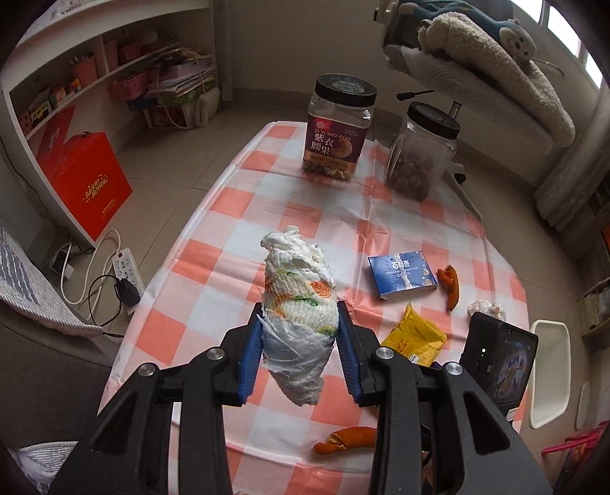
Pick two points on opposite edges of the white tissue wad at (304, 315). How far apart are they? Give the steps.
Actual size: about 3.4 cm
Edge pixels: (263, 316), (338, 315)
Size in the image = sqrt((338 - 263)^2 + (316 - 315)^2) = 75 px
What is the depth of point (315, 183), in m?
0.387
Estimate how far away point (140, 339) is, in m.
0.229
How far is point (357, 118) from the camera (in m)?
0.293
